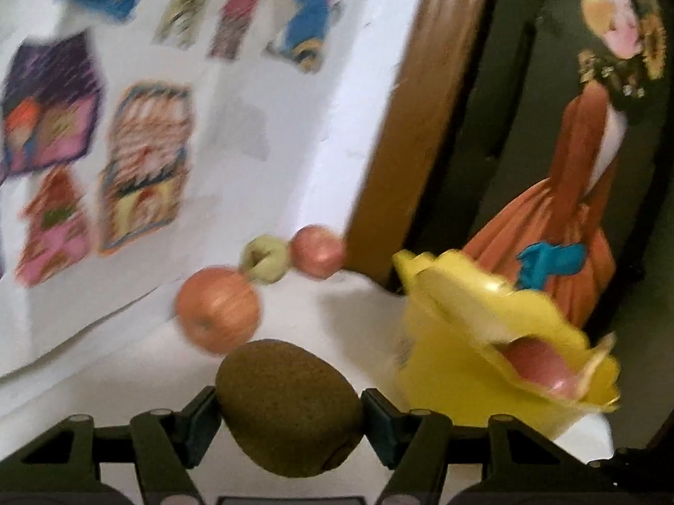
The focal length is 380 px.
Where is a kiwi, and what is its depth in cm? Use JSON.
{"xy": [289, 406], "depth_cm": 12.1}
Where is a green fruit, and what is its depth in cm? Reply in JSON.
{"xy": [265, 259], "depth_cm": 39.2}
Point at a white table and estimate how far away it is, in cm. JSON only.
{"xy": [124, 399], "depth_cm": 21.9}
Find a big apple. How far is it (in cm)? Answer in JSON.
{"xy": [218, 310], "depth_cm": 26.1}
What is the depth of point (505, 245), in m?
0.715
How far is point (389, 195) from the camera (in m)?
0.467
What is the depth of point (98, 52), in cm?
13.4
